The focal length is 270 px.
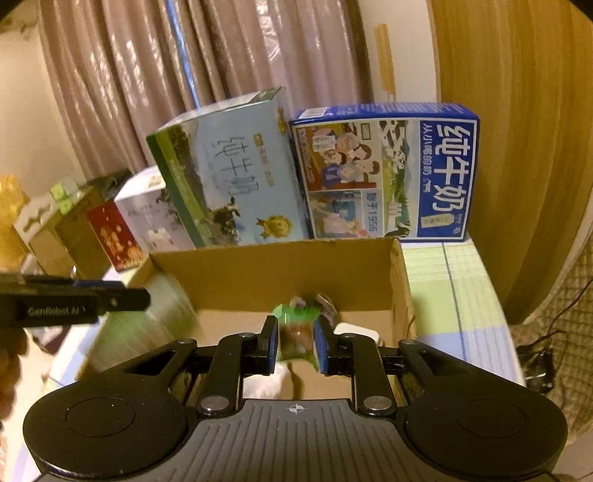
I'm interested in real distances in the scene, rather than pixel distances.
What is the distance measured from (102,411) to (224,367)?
38mm

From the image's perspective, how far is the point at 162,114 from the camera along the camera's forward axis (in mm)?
1222

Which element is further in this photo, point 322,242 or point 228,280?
point 228,280

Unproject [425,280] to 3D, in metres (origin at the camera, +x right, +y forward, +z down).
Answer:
(0.201, 0.397, 0.037)

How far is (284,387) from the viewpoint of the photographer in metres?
0.28

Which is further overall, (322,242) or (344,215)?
(344,215)

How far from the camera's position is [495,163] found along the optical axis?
0.42 metres

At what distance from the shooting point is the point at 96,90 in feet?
3.53

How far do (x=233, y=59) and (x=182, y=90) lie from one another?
29.3 cm

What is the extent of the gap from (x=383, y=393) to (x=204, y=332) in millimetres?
387

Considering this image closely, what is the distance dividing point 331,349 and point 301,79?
4.190ft

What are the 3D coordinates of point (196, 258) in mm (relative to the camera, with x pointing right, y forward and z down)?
(-131, 350, 2)

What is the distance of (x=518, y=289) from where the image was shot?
0.63 metres

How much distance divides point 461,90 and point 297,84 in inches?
35.88

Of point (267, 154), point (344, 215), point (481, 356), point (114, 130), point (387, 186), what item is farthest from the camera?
point (114, 130)

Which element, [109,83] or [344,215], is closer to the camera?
[344,215]

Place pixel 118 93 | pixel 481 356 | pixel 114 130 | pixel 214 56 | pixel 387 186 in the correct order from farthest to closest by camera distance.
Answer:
pixel 114 130
pixel 118 93
pixel 214 56
pixel 387 186
pixel 481 356

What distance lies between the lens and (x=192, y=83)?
1.07 metres

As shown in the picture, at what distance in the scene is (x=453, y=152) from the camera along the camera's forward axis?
34.0 cm

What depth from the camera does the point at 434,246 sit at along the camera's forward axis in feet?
1.46

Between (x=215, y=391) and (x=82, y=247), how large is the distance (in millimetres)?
1314

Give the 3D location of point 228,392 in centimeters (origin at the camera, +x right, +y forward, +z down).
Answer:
(-1.7, 6.1, 3.3)

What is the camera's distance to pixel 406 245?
0.46 metres
